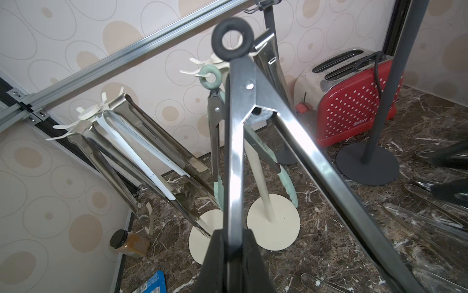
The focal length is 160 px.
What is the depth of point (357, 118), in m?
0.483
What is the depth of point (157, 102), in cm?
57.0
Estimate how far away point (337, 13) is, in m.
0.548
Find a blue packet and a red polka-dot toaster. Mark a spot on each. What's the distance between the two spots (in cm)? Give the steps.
Blue packet: pixel (153, 282), depth ≈ 42.7 cm
Red polka-dot toaster: pixel (338, 94), depth ≈ 42.4 cm
Gap in the image plane ≈ 66.6 cm
Depth gap = 42.7 - 42.4 = 0.3 cm
Total distance = √(gap in the image plane² + depth gap²) = √(66.6² + 0.3²) = 66.6 cm
